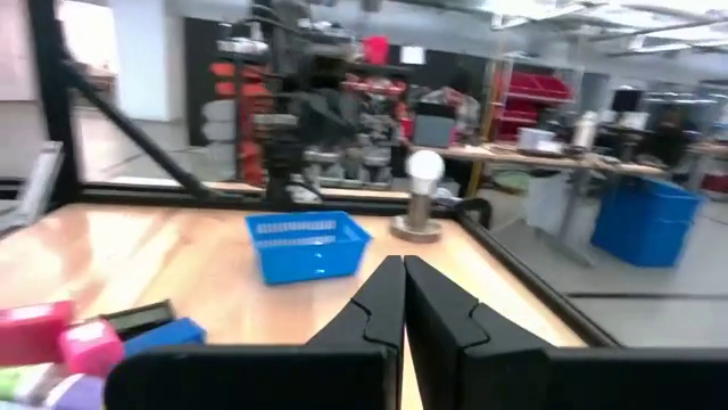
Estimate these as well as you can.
(1) Going 31 centimetres along the direction the fingers point: short of the red charger near (x=34, y=324) still?
A: Yes B: No
Solution: B
(2) Please say distance from gripper finger tip until the red block near (x=92, y=346).
A: 17.4 centimetres B: 29.9 centimetres C: 87.9 centimetres D: 51.2 centimetres
Solution: B
(3) If the gripper moves 30 centimetres in the direction it points, is it still short of the blue block near (x=180, y=331), or not?
A: Yes B: No
Solution: B
(4) For the fingers to point straight at the blue block near (x=180, y=331), how much horizontal and vertical travel is needed?
A: right by 18.1 centimetres, up by 17.0 centimetres B: left by 18.1 centimetres, down by 17.0 centimetres C: right by 18.1 centimetres, down by 17.0 centimetres D: left by 18.1 centimetres, up by 17.0 centimetres
Solution: B
(5) how much do we shift the wrist sideways to center the fingers on the red charger near (x=34, y=324)
A: left by 27.3 centimetres B: right by 27.3 centimetres
Solution: A
